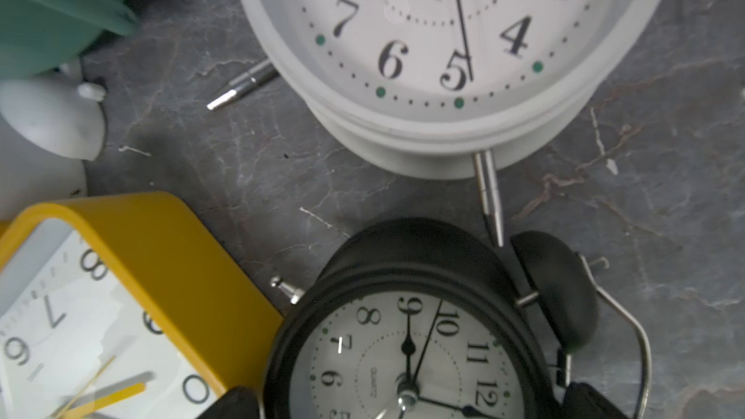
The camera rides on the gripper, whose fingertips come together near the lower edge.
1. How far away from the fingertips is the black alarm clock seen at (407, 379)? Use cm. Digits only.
0.7
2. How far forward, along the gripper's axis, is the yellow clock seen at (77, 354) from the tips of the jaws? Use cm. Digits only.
2.4
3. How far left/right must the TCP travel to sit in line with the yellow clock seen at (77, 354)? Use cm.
12.5 to the left
